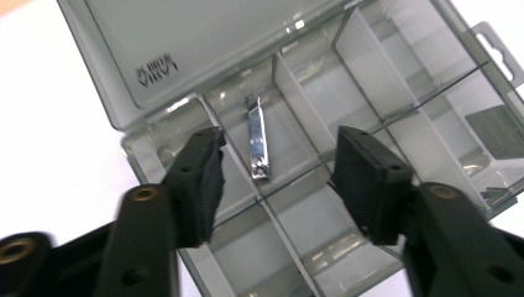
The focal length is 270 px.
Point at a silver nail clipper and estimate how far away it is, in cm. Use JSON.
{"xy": [258, 139], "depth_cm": 17.9}
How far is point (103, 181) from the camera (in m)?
0.18
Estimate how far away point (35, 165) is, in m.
0.18
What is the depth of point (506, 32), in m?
0.19
